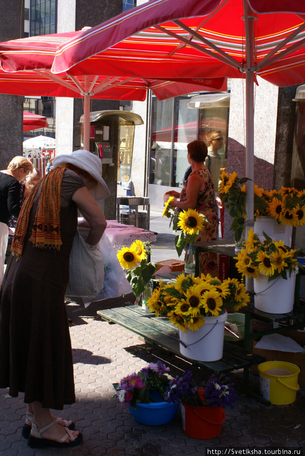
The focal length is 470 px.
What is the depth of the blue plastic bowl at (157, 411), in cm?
312.1
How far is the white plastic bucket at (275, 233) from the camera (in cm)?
390.2
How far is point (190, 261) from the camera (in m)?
4.148
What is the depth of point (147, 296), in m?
4.219
